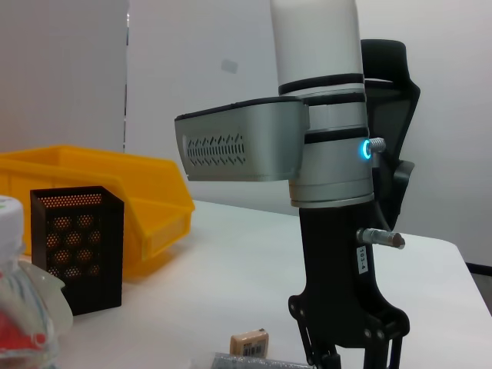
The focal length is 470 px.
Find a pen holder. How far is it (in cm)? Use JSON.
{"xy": [75, 222], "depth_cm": 42.7}
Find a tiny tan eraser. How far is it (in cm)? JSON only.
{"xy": [251, 344], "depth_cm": 38.7}
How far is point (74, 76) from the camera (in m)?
0.753
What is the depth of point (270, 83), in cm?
86.2
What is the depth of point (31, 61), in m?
0.662
